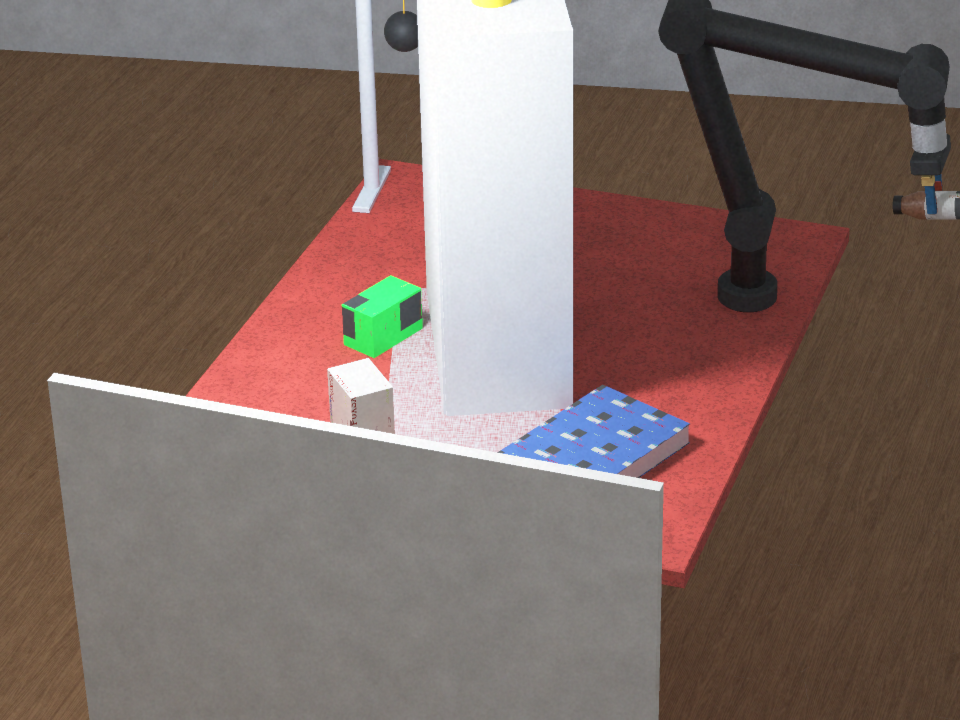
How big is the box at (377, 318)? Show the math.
Physical span ≈ 14.1 cm
Opposite edges: (344, 339), (420, 293)
Span in the image = √((420 - 344)² + (339 - 293)²) = 89 px
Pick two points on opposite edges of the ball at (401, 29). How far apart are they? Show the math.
Physical span ≈ 6.7 cm
Opposite edges: (401, 11), (401, 51)
Span in the image = 51 - 11 = 40 px
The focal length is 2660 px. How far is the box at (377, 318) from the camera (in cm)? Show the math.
Distance = focal length × physical span / span in the image = 2660 × 14.1 / 89 = 421.4 cm
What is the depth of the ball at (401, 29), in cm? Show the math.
Distance = focal length × physical span / span in the image = 2660 × 6.7 / 40 = 445.6 cm
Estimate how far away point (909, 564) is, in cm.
511.9
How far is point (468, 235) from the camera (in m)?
3.903
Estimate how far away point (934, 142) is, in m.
4.106
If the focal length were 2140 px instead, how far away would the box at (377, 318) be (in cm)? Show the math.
Distance = focal length × physical span / span in the image = 2140 × 14.1 / 89 = 339.0 cm
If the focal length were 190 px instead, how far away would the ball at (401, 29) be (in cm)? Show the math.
Distance = focal length × physical span / span in the image = 190 × 6.7 / 40 = 31.8 cm
